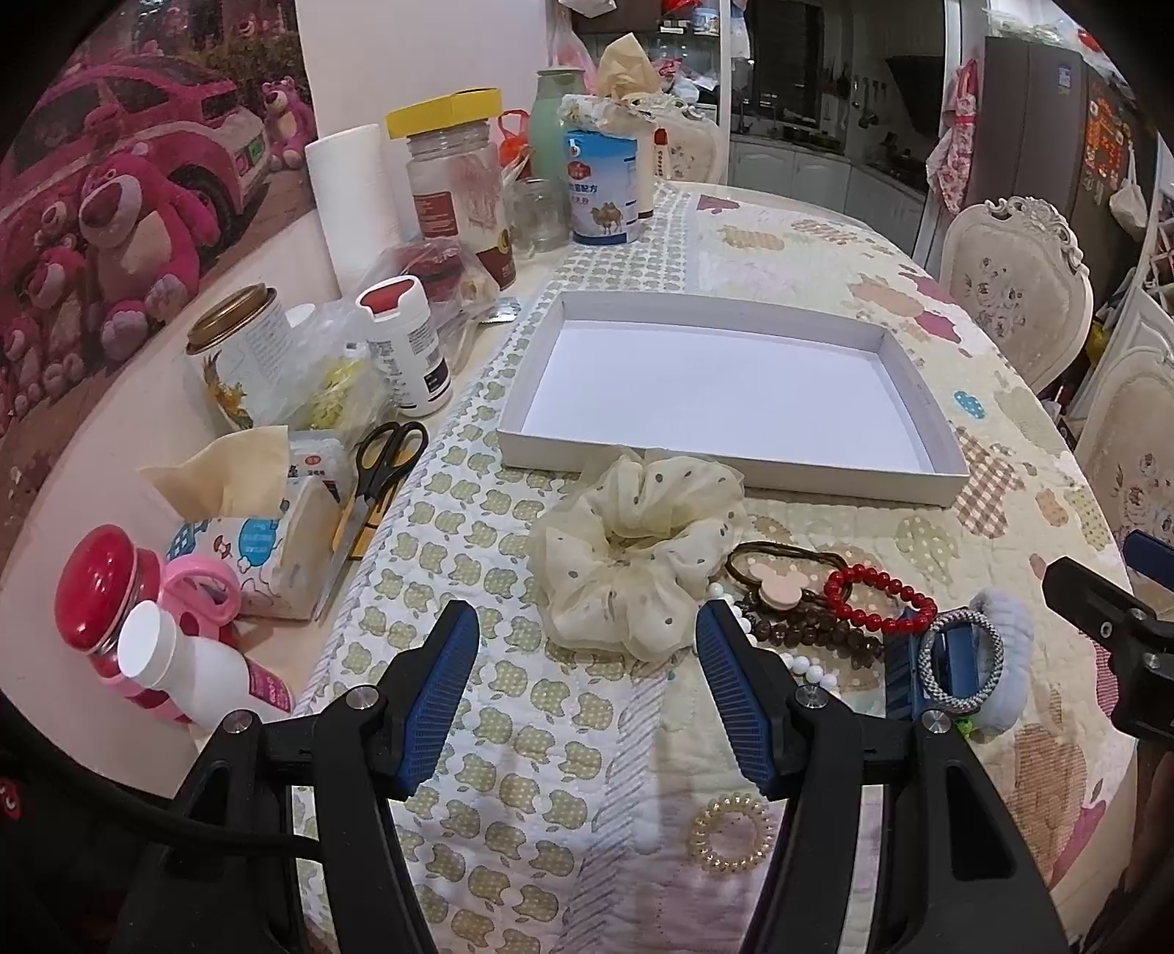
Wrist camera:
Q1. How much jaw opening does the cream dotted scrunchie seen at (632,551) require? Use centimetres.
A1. I'd estimate 9.8 centimetres.

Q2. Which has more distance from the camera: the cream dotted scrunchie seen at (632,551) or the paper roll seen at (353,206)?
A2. The paper roll is more distant.

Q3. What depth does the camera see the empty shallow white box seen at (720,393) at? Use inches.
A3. Close to 13.4 inches.

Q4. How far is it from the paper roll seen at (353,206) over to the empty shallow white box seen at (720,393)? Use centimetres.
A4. My estimate is 39.6 centimetres.

